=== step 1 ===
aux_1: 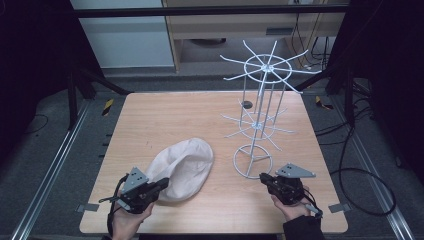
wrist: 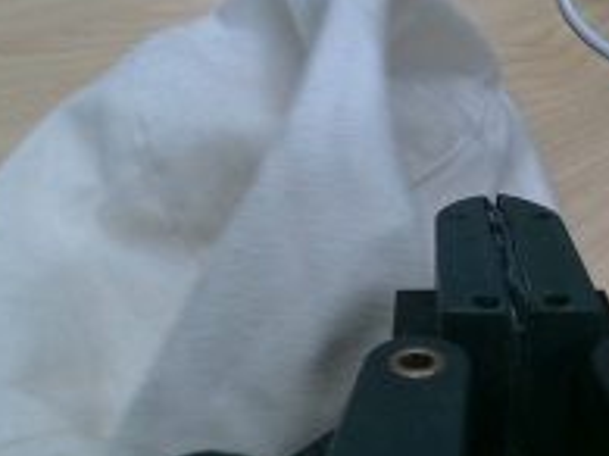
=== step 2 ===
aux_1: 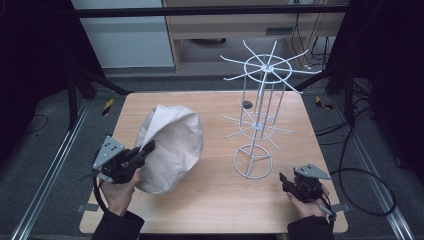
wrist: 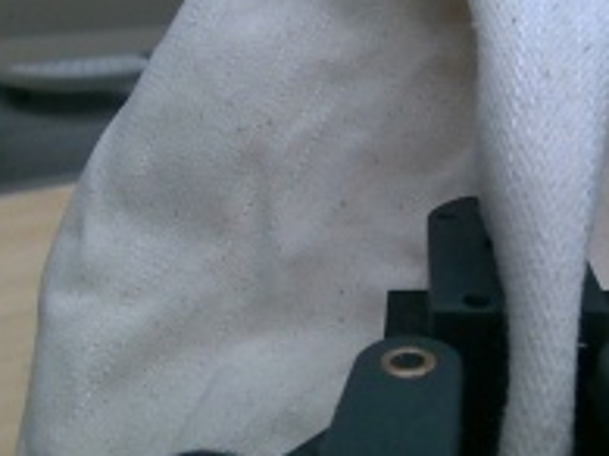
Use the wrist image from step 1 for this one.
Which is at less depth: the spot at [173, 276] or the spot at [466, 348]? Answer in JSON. {"answer": "spot at [466, 348]"}
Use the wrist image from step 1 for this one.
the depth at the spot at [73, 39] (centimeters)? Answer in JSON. {"answer_cm": 32.0}
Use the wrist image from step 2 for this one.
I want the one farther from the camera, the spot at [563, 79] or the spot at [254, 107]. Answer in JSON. {"answer": "spot at [254, 107]"}
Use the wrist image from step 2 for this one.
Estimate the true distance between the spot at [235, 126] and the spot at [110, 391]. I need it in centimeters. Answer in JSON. {"answer_cm": 6.0}
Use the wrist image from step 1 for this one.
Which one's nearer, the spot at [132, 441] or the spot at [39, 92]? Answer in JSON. {"answer": "spot at [132, 441]"}
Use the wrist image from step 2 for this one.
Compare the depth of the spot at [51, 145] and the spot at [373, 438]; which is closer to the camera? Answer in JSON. {"answer": "spot at [373, 438]"}
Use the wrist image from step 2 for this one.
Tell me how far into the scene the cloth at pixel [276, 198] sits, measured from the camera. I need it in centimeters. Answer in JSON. {"answer_cm": 15.4}
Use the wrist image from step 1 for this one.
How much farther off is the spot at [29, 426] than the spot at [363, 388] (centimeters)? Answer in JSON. {"answer_cm": 12.6}
